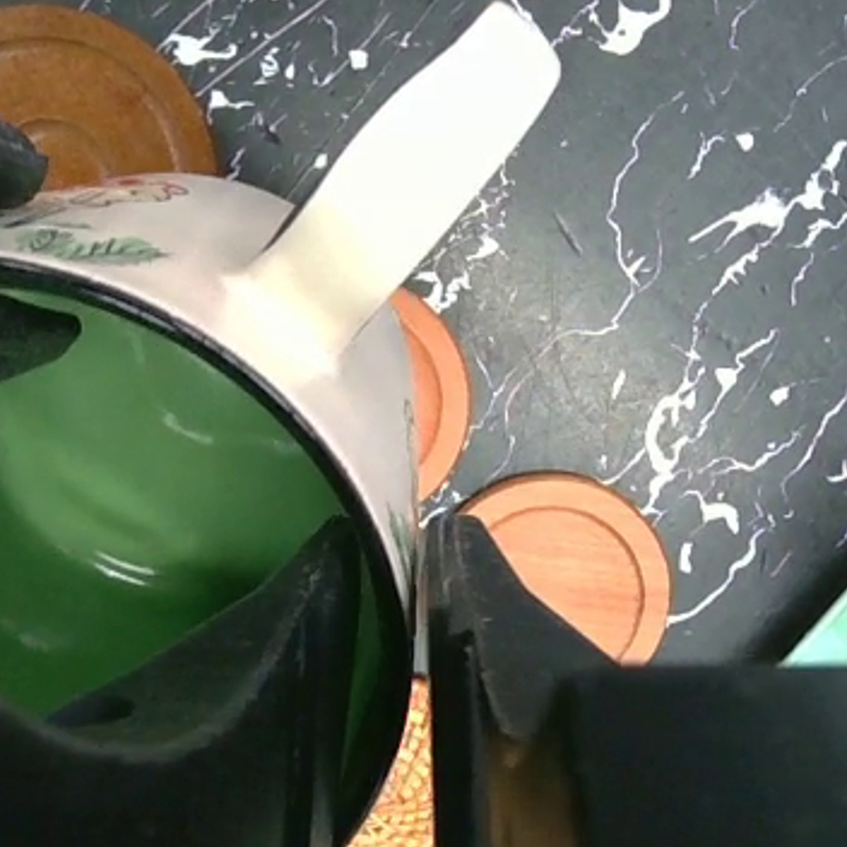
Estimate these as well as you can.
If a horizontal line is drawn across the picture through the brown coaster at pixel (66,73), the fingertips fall below it.
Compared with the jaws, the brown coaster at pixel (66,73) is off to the left.
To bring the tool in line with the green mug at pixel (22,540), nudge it left.
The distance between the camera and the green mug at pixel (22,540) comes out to 17 centimetres.
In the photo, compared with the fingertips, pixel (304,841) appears lower.
